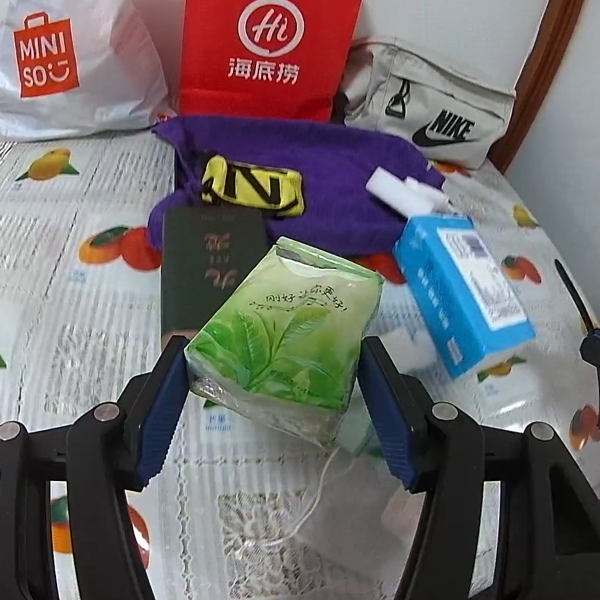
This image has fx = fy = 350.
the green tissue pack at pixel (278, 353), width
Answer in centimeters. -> ~5.0 centimeters
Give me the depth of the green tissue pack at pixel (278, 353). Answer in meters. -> ~0.108 meters
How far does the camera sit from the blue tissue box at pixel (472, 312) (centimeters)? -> ~25.7 centimeters
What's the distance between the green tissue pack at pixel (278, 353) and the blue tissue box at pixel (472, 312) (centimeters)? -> ~22.2 centimeters
